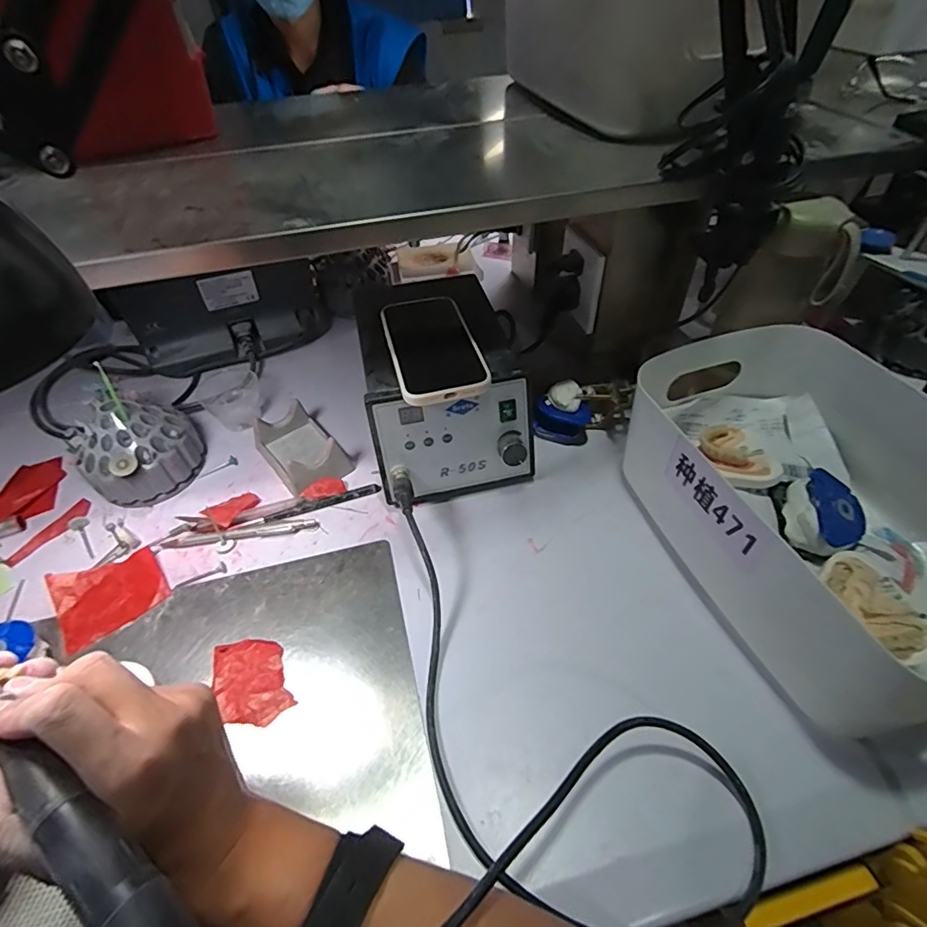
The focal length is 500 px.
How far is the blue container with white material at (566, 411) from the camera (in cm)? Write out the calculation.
Opposite edges: (566, 379), (566, 439)
Actual span: about 6.2 cm
Span in the image = 439 - 379 = 60 px
Distance = focal length * actual span / span in the image = 500 * 6.2 / 60 = 51.7 cm
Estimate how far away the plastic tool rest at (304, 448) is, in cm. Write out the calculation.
Opposite edges: (291, 403), (346, 476)
Actual span: about 9.4 cm
Span in the image = sqrt((346 - 291)^2 + (476 - 403)^2) = 91 px
Distance = focal length * actual span / span in the image = 500 * 9.4 / 91 = 51.6 cm
